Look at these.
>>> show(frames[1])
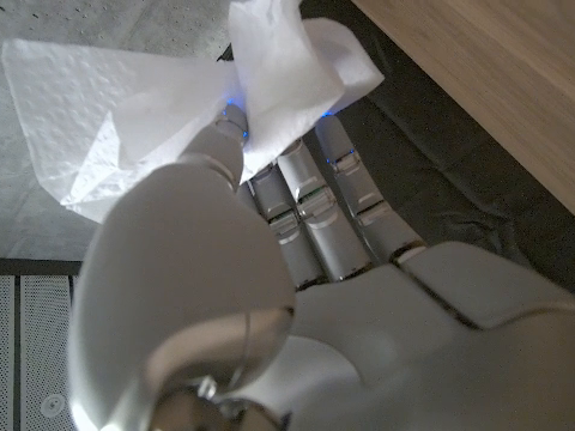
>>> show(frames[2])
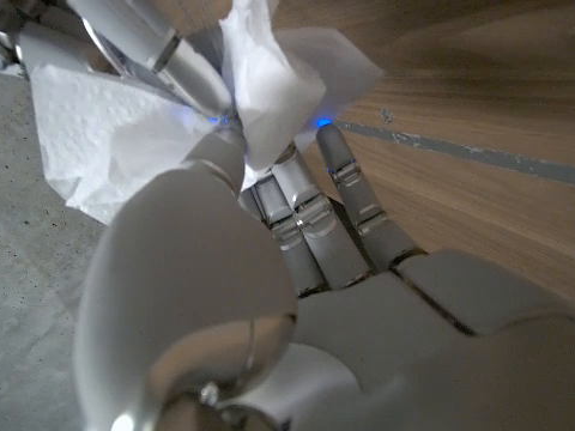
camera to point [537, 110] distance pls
~178 millimeters
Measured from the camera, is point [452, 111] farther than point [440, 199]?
No
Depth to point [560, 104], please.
~167 millimeters
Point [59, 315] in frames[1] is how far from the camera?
~1092 millimeters
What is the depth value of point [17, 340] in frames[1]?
~961 millimeters
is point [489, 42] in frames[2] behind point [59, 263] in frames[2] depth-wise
No
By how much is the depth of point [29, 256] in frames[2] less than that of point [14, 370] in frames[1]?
257 millimeters
